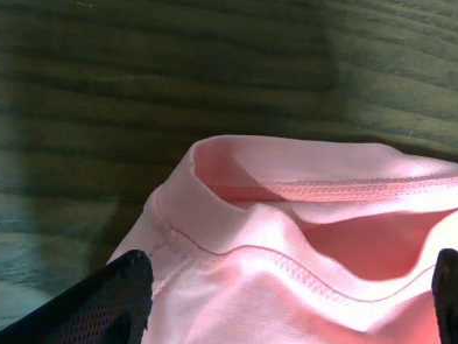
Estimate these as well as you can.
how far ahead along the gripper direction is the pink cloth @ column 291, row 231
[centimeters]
2.7
